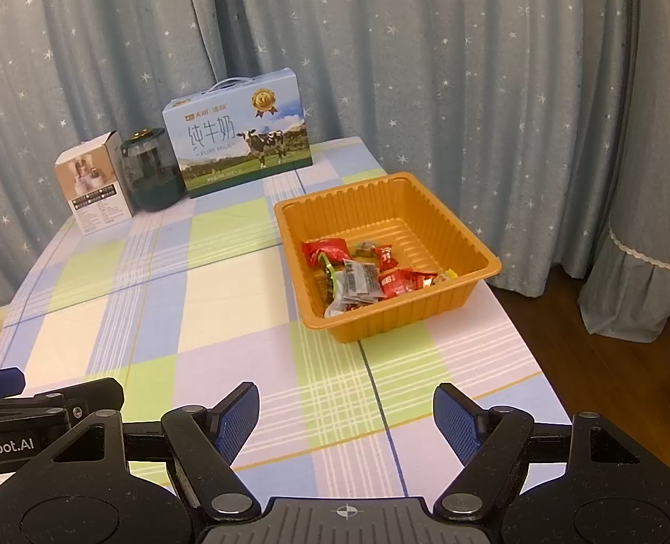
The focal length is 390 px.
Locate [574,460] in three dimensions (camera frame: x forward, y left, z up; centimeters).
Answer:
(6.0, -4.7, -3.6)

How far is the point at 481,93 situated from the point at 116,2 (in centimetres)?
104.3

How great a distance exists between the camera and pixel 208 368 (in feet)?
1.408

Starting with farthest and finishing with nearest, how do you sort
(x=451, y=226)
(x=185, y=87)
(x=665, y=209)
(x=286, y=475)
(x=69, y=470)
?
(x=665, y=209) > (x=185, y=87) > (x=451, y=226) > (x=286, y=475) > (x=69, y=470)

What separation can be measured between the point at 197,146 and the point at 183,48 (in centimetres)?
25.6

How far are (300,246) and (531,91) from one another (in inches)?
36.63

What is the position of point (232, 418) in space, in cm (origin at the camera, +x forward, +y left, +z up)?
(10.2, 2.9, -4.0)

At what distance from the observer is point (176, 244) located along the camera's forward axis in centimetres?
65.4

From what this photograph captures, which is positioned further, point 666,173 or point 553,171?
point 553,171

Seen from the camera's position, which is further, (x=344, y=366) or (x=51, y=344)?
(x=51, y=344)

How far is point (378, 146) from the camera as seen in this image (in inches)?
41.29

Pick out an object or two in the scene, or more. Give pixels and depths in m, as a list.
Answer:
- snacks (366, 274): 0.473 m
- orange ribbed tray (473, 247): 0.426 m

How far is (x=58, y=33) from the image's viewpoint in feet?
2.159

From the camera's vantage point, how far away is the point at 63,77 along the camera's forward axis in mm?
733

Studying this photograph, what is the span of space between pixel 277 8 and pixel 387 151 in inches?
19.43

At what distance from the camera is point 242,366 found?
1.393ft

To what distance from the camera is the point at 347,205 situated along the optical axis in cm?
58.8

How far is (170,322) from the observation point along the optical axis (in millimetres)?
503
